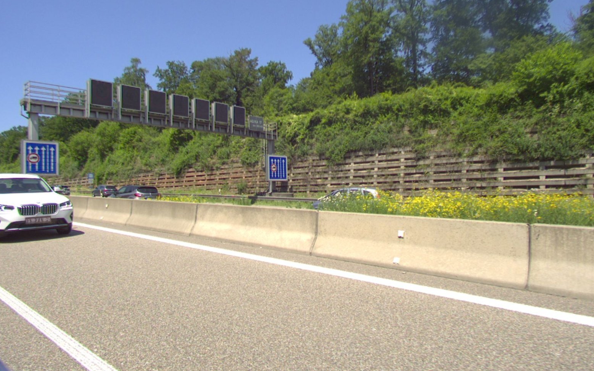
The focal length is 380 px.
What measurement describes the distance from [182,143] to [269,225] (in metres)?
48.0

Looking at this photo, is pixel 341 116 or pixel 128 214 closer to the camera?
pixel 128 214

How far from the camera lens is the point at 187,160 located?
50566 millimetres

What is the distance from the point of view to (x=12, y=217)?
34.0ft

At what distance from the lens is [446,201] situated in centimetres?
673

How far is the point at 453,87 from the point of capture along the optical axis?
3007cm

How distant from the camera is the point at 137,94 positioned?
1022 inches

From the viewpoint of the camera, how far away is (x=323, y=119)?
3727 cm

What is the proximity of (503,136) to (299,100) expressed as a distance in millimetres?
45961

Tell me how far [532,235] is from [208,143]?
46.8 metres

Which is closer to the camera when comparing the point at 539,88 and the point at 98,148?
the point at 539,88

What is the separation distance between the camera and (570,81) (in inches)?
958

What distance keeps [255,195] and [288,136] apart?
22.5 feet

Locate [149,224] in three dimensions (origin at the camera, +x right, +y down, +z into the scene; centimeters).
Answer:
(-427, 109, 1106)

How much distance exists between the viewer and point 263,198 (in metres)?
34.9

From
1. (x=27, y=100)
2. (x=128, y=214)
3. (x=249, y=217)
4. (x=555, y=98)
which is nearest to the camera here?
(x=249, y=217)

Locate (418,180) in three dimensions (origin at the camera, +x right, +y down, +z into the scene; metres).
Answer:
(9.52, -0.37, 29.94)

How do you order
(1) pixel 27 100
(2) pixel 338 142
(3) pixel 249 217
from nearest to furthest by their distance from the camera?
(3) pixel 249 217 → (1) pixel 27 100 → (2) pixel 338 142

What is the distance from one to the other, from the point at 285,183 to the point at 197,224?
2914 cm

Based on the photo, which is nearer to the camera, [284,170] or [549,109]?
[549,109]

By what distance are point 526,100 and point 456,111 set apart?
4.68 m

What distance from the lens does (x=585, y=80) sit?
23.9m

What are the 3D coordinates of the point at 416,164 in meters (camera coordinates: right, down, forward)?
(9.38, -1.60, 30.14)
